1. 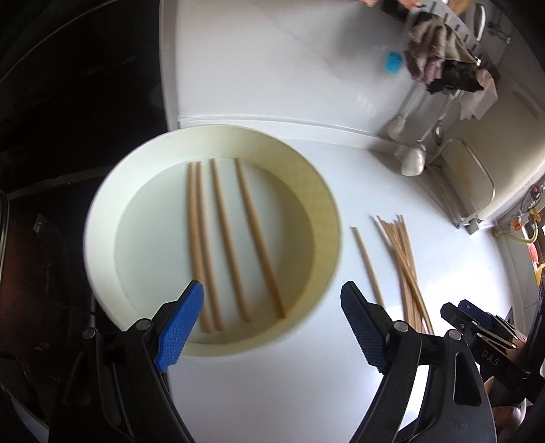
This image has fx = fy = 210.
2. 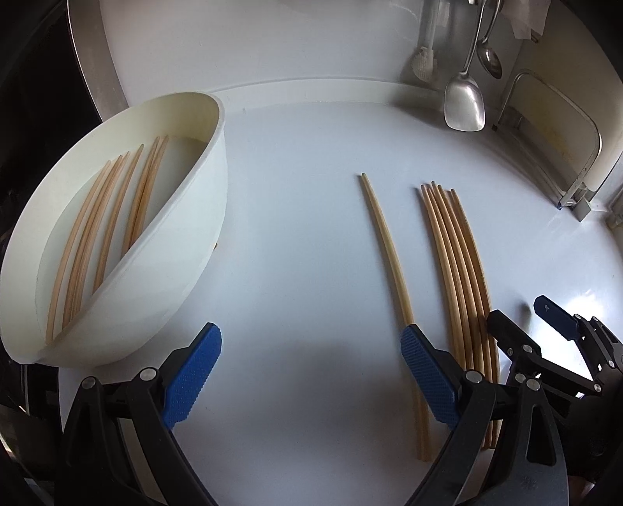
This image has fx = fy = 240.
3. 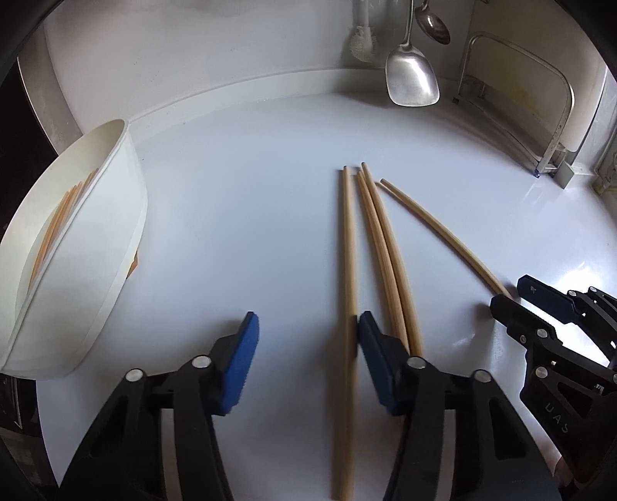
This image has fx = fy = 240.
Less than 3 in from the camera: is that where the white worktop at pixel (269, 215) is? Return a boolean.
False
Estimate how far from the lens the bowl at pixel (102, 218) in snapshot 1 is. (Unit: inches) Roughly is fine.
7 in.
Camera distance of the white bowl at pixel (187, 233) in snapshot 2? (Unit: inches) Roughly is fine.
4 in.
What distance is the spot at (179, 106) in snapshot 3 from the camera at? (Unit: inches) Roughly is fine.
10 in.
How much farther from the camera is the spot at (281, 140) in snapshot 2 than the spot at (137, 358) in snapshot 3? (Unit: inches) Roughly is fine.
5 in.
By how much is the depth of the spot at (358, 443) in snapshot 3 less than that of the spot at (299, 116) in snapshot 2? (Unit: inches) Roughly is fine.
7 in.
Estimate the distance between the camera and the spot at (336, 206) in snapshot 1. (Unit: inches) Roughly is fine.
9 in.
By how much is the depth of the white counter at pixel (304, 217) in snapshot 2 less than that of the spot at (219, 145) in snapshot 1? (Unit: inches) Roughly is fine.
4 in.
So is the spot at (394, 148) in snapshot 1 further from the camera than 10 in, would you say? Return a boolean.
True
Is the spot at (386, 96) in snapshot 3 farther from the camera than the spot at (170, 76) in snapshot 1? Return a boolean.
True
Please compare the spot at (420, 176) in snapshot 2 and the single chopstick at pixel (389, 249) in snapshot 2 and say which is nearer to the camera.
The single chopstick at pixel (389, 249) in snapshot 2.
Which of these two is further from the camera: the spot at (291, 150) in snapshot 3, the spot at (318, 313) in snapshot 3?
The spot at (291, 150) in snapshot 3.
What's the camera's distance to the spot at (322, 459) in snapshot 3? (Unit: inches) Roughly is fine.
4 in.
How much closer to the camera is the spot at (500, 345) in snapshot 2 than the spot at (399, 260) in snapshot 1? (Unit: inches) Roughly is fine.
7 in.
